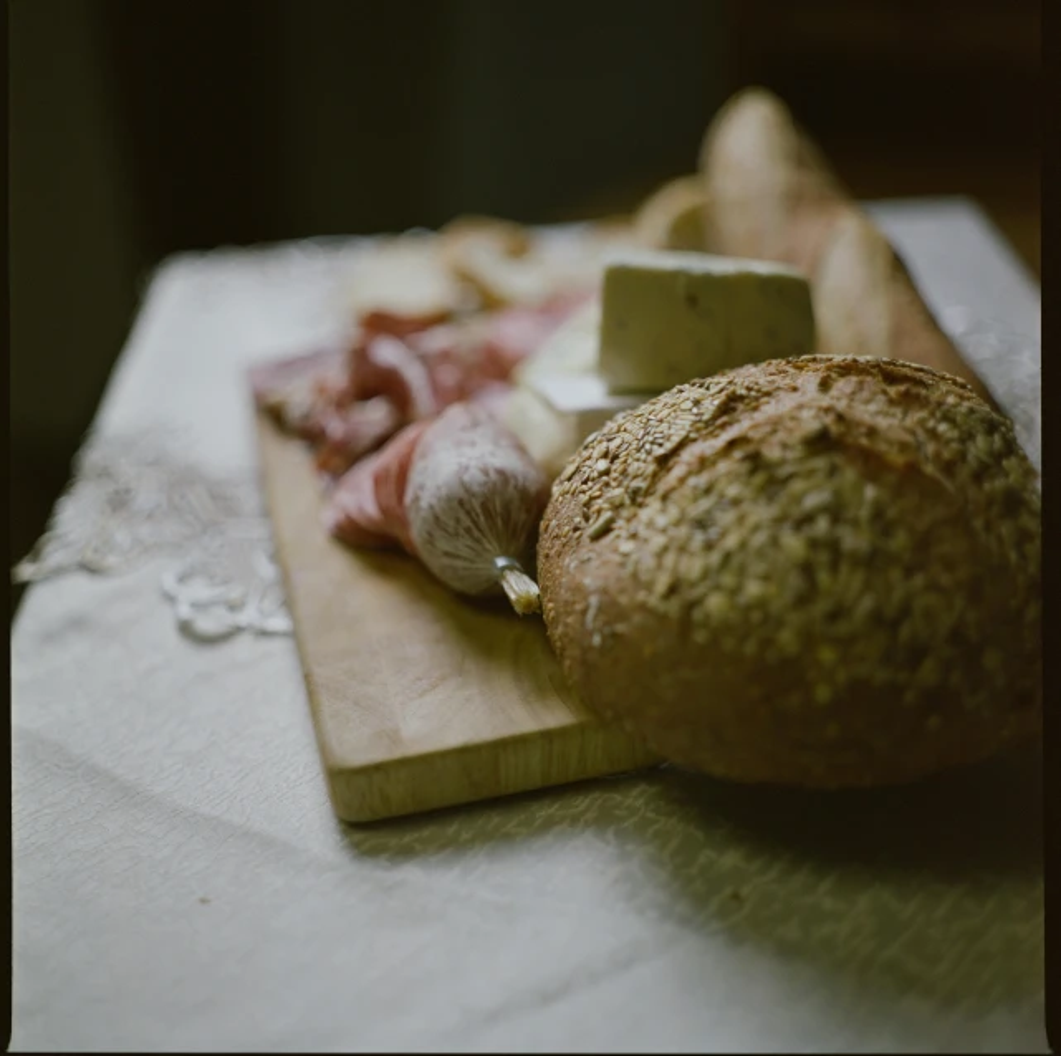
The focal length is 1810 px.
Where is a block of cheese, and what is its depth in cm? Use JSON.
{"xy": [697, 316], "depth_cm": 85.8}
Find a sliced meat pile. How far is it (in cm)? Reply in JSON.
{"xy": [394, 401], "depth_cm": 97.5}
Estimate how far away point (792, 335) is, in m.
0.869
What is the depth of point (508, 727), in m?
0.728
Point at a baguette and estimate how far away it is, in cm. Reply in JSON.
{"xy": [816, 237], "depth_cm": 100.7}
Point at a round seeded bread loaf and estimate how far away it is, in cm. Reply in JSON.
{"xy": [801, 575], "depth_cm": 65.4}
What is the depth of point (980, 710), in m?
0.659
